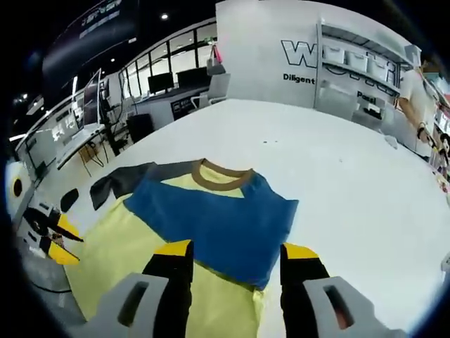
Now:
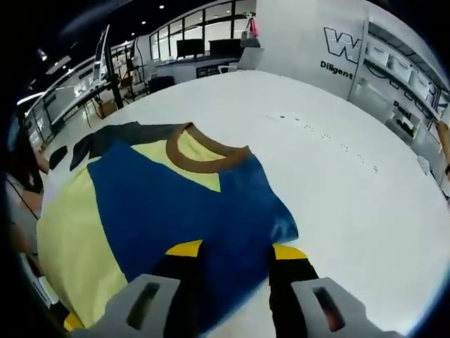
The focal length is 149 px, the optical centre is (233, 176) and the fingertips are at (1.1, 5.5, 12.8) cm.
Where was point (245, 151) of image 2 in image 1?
[251, 171]
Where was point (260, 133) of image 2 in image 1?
[255, 156]
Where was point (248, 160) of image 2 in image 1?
[255, 176]
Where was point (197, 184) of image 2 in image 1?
[229, 197]
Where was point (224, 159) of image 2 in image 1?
[239, 179]
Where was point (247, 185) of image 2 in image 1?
[260, 191]
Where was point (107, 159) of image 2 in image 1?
[143, 194]
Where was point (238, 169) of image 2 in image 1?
[250, 183]
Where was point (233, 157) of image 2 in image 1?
[244, 177]
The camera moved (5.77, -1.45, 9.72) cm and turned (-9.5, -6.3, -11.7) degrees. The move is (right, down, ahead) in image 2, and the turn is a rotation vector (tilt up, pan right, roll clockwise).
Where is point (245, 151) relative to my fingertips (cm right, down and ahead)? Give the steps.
Match in image 1: (251, 171)
Lens distortion: small
With the camera's turn undone = (251, 171) rotated by (9.5, 6.3, 11.7) degrees = (272, 151)
Shift in x = 272 - 245 = 27 px
Pixels from centre = 272 - 233 = 39 px
Depth = (focal length · move right - pixels from centre · move ahead) / shift = (149 · 5.77 - 39 · 9.72) / 27 = (859.73 - 379.08) / 27 = 480.65 / 27 = 17.8 cm
Right of the camera = (x - centre x) · depth / focal length = (245 - 233) · 17.8 / 149 = 1.4 cm
Down from the camera = (y - centre y) · depth / focal length = (151 - 176) · 17.8 / 149 = -3.0 cm
From the fingertips = (right, down, depth) - fingertips = (1.4, -3.0, 17.8) - (1.1, 5.5, 12.8) = (0.3, -8.5, 5.0) cm
Between the fingers? no
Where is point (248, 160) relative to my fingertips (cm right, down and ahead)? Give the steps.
Match in image 1: (255, 176)
Lens distortion: small
With the camera's turn undone = (255, 176) rotated by (9.5, 6.3, 11.7) degrees = (274, 157)
Shift in x = 274 - 248 = 26 px
Pixels from centre = 274 - 233 = 41 px
Depth = (focal length · move right - pixels from centre · move ahead) / shift = (149 · 5.77 - 41 · 9.72) / 26 = (859.73 - 398.52) / 26 = 461.21 / 26 = 17.7 cm
Right of the camera = (x - centre x) · depth / focal length = (248 - 233) · 17.7 / 149 = 1.8 cm
Down from the camera = (y - centre y) · depth / focal length = (160 - 176) · 17.7 / 149 = -1.9 cm
From the fingertips = (right, down, depth) - fingertips = (1.8, -1.9, 17.7) - (1.1, 5.5, 12.8) = (0.7, -7.4, 4.9) cm
Between the fingers? no
